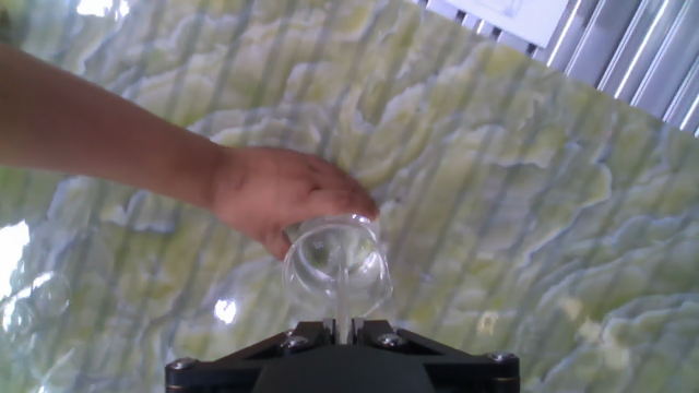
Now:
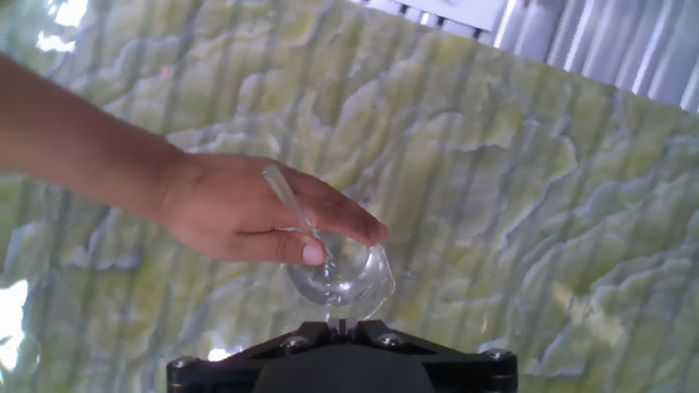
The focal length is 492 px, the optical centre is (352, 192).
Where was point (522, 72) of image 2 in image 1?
[571, 94]
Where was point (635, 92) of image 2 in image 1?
[681, 128]
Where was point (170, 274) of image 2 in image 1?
[200, 244]
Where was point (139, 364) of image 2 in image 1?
[161, 323]
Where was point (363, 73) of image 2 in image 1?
[411, 75]
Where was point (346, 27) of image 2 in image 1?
[401, 27]
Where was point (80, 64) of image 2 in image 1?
[137, 33]
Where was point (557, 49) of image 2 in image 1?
[611, 74]
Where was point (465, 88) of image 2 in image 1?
[511, 104]
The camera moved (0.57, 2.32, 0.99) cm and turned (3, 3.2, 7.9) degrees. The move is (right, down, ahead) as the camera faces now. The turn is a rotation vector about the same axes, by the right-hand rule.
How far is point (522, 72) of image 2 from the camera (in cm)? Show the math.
Same point in image 1: (571, 94)
Lens distortion: small
With the camera's turn undone = (571, 94) rotated by (-3, -3.2, -7.9) degrees = (524, 96)
Disparity in y = 96 - 72 = 24 px
Pixels from centre = 96 - 192 = -96 px
Depth = (focal length * move down - pixels from centre * move ahead) / disparity = (492 * 2.32 - (-96) * 0.99) / 24 = (1141.44 - (-95.04)) / 24 = 1236.48 / 24 = 51.5 cm
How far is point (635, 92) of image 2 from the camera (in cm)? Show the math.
Same point in image 1: (681, 128)
Lens distortion: small
With the camera's turn undone = (681, 128) rotated by (-3, -3.2, -7.9) degrees = (631, 115)
Disparity in y = 115 - 92 = 23 px
Pixels from centre = 115 - 192 = -77 px
Depth = (focal length * move down - pixels from centre * move ahead) / disparity = (492 * 2.32 - (-77) * 0.99) / 23 = (1141.44 - (-76.23)) / 23 = 1217.67 / 23 = 52.9 cm
